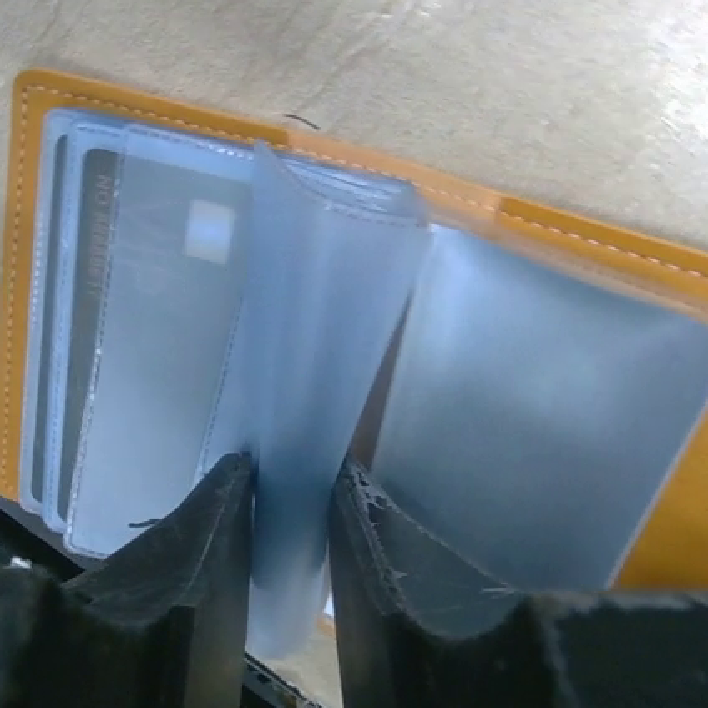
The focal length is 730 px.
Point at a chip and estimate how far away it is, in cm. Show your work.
Location: (201, 237)
Opposite edges: (204, 259), (213, 202)
Apparent size = √((213 − 204)² + (259 − 202)²) = 58 px
True size ≈ 1.1 cm
Distance = focal length × true size / apparent size = 730 × 1.1 / 58 = 13.8 cm
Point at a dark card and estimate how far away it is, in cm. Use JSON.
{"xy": [94, 222], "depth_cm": 14.5}
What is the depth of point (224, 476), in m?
0.123
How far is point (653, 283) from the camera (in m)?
0.123
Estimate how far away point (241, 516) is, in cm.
10.3
